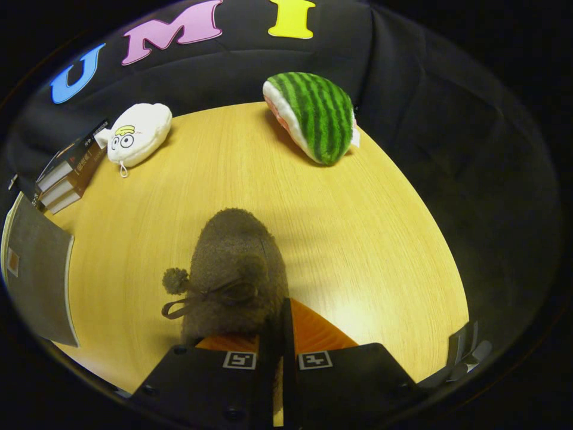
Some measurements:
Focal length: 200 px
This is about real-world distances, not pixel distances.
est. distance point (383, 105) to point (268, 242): 0.847 m
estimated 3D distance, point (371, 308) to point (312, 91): 0.359 m
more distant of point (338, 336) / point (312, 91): Point (312, 91)
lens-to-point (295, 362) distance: 0.061 m
